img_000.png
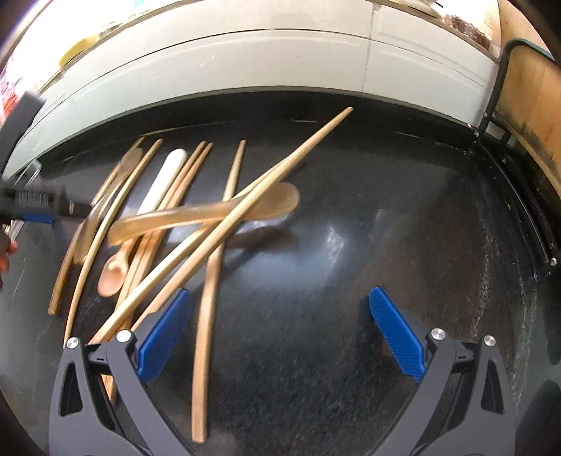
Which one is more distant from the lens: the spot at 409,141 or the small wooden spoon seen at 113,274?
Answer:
the spot at 409,141
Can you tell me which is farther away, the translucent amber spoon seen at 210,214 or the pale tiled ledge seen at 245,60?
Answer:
the pale tiled ledge
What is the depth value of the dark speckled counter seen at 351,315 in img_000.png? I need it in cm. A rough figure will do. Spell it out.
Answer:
twelve centimetres
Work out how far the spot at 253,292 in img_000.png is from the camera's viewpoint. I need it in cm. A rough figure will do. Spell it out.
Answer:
thirteen centimetres
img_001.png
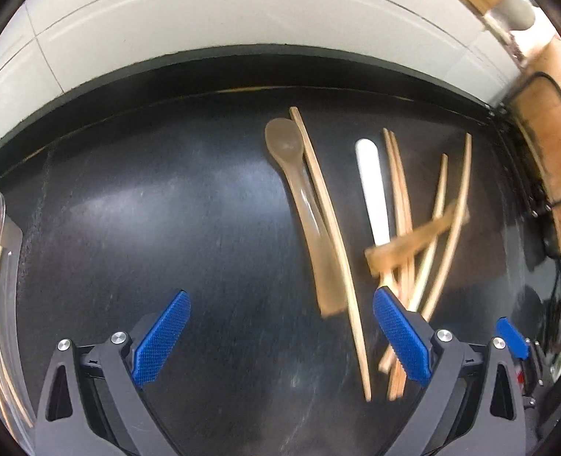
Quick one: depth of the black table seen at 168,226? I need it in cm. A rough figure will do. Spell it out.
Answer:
twelve centimetres
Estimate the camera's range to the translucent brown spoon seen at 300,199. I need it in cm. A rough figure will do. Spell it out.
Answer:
fourteen centimetres
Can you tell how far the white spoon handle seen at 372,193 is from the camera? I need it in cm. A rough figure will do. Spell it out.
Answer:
fifteen centimetres
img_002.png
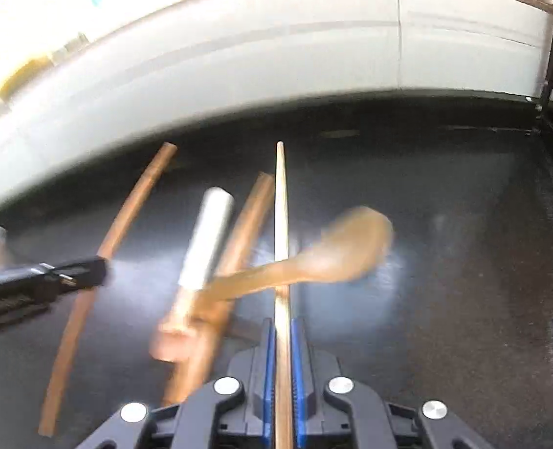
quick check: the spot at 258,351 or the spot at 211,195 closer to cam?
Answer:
the spot at 258,351
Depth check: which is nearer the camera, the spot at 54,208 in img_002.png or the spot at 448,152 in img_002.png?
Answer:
the spot at 448,152 in img_002.png
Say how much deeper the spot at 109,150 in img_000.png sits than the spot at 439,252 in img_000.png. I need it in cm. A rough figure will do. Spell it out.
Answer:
ten centimetres
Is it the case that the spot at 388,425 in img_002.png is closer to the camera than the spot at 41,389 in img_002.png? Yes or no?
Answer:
yes
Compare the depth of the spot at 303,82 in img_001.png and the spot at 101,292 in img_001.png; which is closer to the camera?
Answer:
the spot at 101,292 in img_001.png
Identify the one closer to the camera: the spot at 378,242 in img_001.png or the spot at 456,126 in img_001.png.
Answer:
the spot at 378,242 in img_001.png
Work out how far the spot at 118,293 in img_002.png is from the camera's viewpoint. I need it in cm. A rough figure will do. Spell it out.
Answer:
twenty-four centimetres
